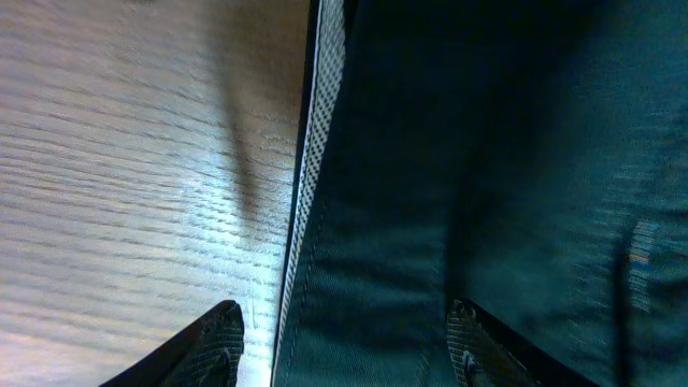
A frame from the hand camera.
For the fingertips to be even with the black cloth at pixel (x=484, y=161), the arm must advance 3.6 cm.
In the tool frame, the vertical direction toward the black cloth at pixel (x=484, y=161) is up.
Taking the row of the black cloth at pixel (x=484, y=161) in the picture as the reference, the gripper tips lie below it.
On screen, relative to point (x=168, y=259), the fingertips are lower.
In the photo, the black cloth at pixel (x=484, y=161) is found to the right of the gripper.
